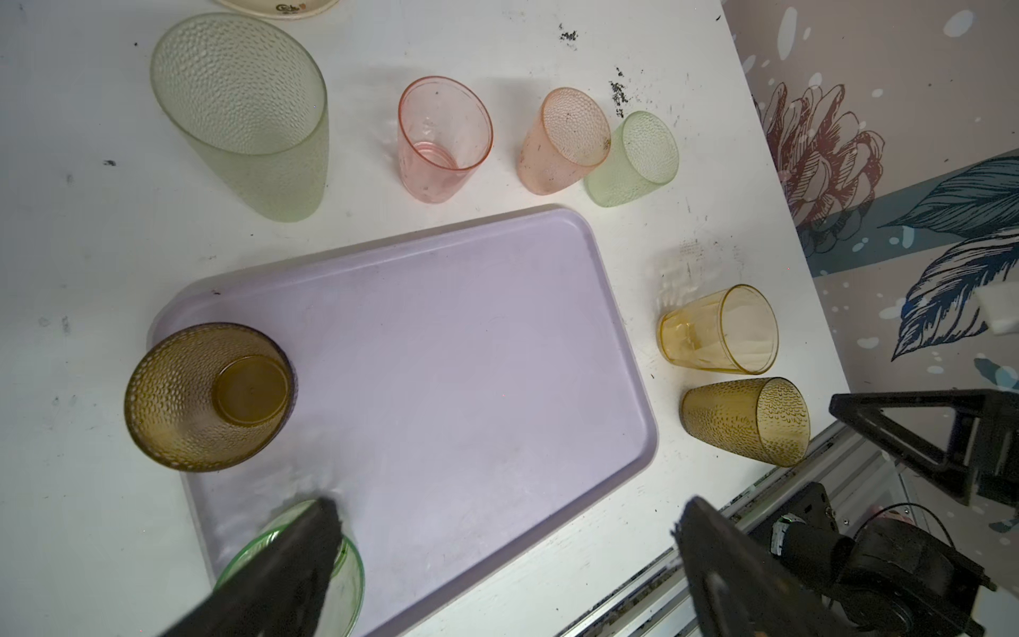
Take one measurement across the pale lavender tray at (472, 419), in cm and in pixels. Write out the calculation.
Physical size ≈ 39.1 cm
Edges: (187, 486), (637, 372)
Size in the image = √((637 - 187)² + (486 - 372)²) = 464 px
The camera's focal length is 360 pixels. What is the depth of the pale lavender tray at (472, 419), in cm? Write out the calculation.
Distance from the camera = focal length · physical size / size in the image = 360 · 39.1 / 464 = 30.3 cm
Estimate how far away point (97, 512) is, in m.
0.224
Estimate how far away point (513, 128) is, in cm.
39.1
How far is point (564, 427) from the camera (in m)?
0.353
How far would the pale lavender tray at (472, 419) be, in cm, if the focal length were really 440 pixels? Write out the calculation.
Distance from the camera = focal length · physical size / size in the image = 440 · 39.1 / 464 = 37.1 cm
